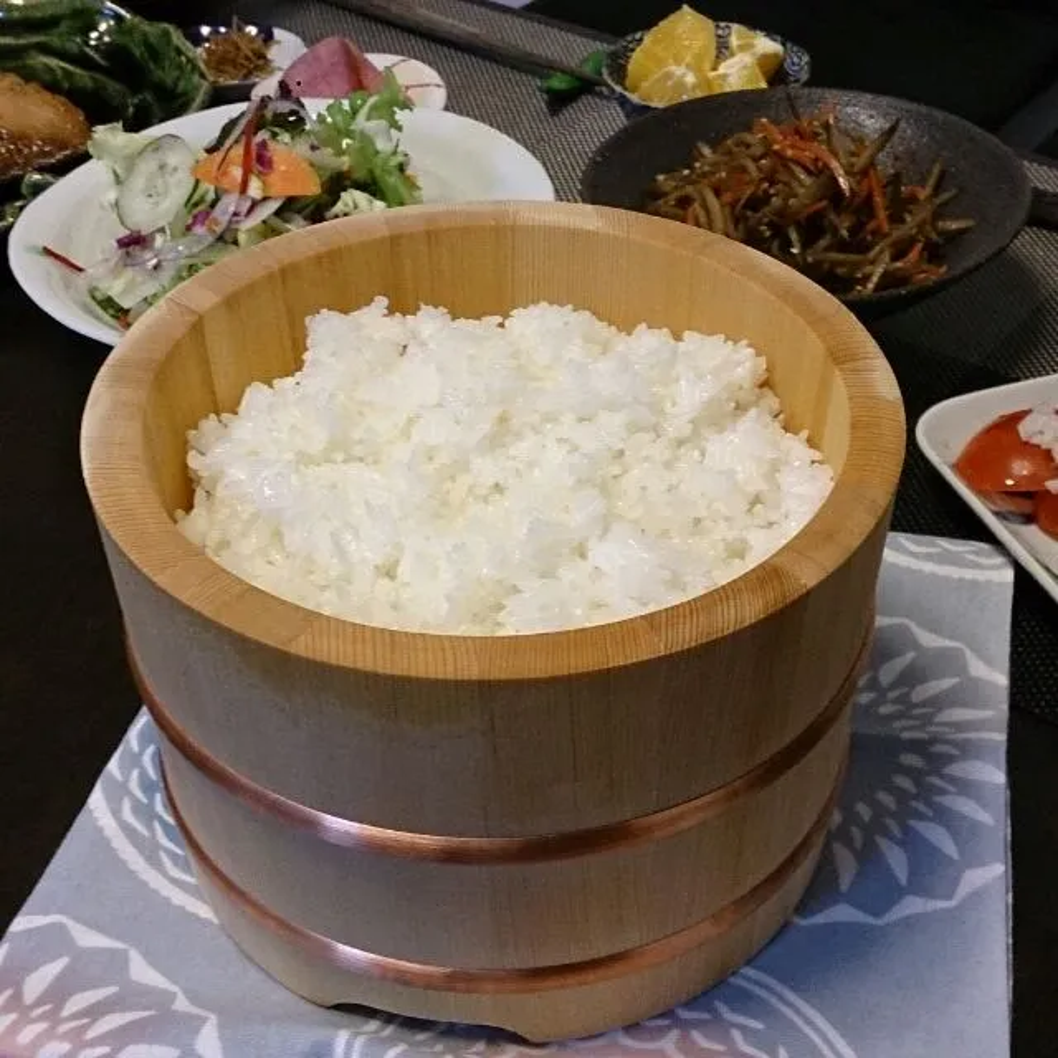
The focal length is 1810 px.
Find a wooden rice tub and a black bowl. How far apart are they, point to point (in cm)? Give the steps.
Wooden rice tub: pixel (500, 741), depth ≈ 44.6 cm
Black bowl: pixel (862, 114), depth ≈ 76.2 cm
Offset across the image ≈ 27.0 cm
Depth offset = 76.2 − 44.6 = 31.6 cm
Total distance = √(offset across the image² + depth offset²) = √(27.0² + 31.6²) = 41.6 cm
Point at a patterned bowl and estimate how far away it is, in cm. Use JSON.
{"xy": [723, 52], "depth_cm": 84.1}
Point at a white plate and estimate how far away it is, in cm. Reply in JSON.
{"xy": [404, 71], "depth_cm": 84.0}
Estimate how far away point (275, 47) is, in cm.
88.1
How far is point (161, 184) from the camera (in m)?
0.74
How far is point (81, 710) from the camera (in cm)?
57.7
